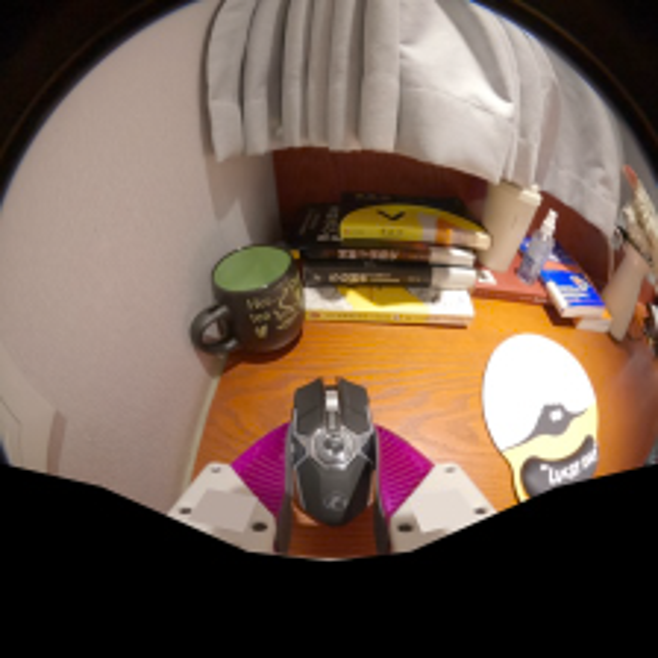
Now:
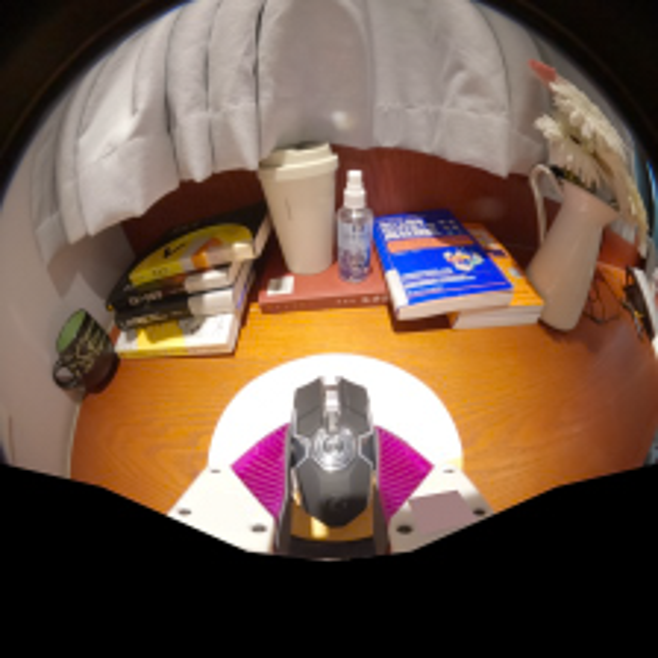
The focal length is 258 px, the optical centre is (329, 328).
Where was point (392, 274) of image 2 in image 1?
[551, 285]
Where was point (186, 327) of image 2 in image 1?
[420, 295]
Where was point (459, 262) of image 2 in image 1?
[578, 284]
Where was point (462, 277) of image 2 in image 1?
[584, 294]
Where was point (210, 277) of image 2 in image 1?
[458, 254]
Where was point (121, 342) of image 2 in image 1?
[313, 298]
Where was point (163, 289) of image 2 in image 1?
[399, 251]
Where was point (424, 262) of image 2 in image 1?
[563, 280]
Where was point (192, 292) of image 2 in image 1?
[434, 263]
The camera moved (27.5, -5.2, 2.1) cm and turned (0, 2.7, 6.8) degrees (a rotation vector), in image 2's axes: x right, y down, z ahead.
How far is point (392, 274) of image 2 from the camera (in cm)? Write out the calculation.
Same point in image 1: (551, 285)
Lens distortion: too large to triangulate
Depth by eye ≈ 29.5 cm
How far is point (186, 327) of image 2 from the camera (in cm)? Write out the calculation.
Same point in image 1: (420, 295)
Lens distortion: too large to triangulate
Depth by eye ≈ 28.8 cm
